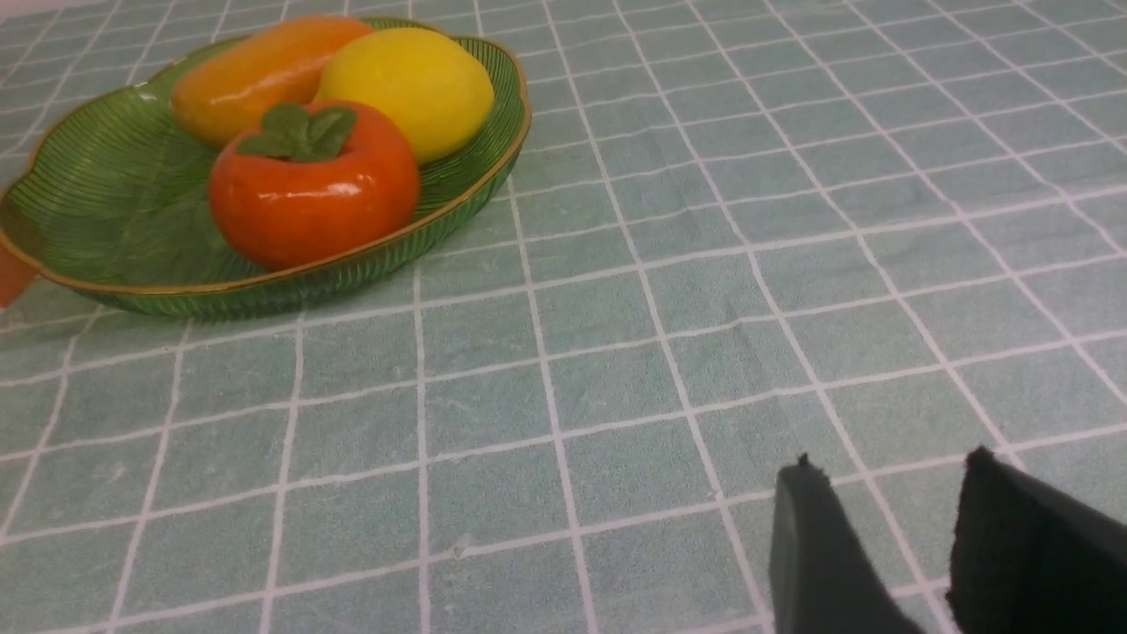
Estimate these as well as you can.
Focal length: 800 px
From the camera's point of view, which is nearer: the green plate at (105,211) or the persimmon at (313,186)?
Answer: It's the persimmon.
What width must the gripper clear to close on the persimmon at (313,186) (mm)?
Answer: It measures about 84 mm.
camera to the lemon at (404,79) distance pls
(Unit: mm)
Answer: Estimated at 373 mm.
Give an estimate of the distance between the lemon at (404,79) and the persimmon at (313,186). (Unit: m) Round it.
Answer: Close to 0.09 m.
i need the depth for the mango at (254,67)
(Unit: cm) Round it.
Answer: Its depth is about 41 cm.
